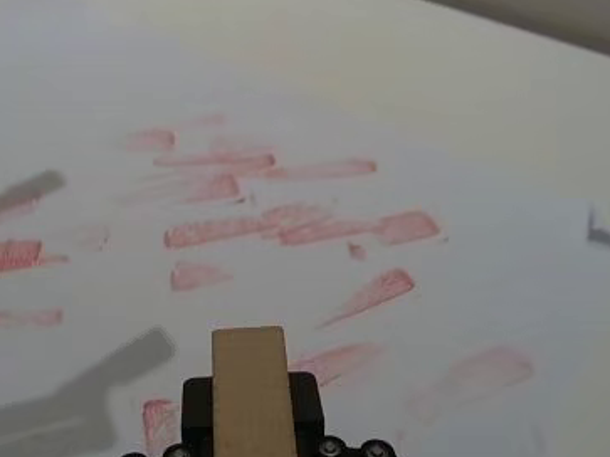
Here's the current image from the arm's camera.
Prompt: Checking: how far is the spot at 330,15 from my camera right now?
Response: 315 mm

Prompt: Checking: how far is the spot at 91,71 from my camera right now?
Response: 282 mm

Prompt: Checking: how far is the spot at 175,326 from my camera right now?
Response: 208 mm

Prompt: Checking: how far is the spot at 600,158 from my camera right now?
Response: 260 mm

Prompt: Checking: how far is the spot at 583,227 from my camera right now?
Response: 239 mm

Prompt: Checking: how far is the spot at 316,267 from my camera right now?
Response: 224 mm

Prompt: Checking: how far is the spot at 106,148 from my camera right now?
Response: 253 mm

